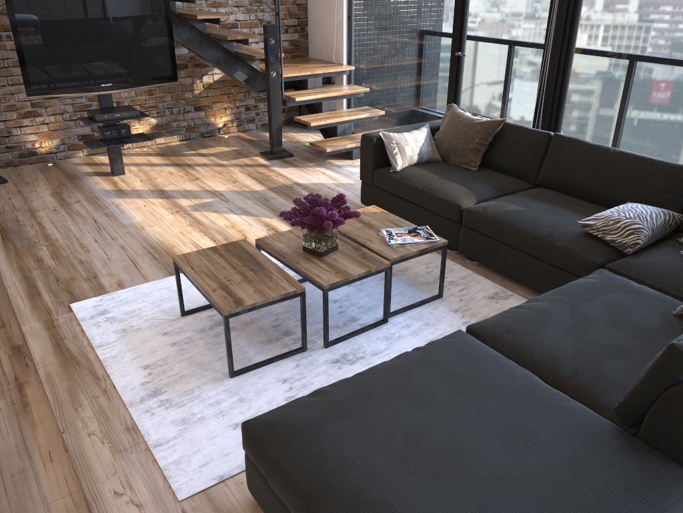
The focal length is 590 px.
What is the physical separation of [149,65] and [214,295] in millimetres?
3116

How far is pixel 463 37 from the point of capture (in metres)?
4.96

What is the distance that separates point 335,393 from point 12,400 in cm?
164

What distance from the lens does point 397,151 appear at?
165 inches

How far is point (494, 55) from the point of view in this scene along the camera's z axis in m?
4.76

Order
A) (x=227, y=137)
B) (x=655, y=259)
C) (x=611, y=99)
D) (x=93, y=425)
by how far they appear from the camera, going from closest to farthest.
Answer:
(x=93, y=425) < (x=655, y=259) < (x=611, y=99) < (x=227, y=137)

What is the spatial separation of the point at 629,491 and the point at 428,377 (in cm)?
70

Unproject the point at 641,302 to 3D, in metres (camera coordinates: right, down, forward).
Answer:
(1.29, 0.16, 2.54)

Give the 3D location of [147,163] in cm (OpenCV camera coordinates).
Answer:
(-184, -96, 560)

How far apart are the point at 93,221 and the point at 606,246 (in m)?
3.45

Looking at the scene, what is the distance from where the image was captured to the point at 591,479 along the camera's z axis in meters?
1.67

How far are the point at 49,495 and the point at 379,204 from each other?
2867 mm

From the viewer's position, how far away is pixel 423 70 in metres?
5.45

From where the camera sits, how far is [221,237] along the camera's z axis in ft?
13.4

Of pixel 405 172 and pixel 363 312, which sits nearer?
pixel 363 312

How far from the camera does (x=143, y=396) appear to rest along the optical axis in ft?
8.38

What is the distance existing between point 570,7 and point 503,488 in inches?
142

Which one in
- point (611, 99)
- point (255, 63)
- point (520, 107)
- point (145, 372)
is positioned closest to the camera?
point (145, 372)

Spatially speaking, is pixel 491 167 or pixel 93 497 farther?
pixel 491 167

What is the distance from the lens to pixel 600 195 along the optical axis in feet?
11.8

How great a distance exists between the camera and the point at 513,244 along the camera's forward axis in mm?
3379

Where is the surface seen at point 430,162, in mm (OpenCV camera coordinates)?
(657, -759, 4366)

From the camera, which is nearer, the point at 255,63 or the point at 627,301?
the point at 627,301
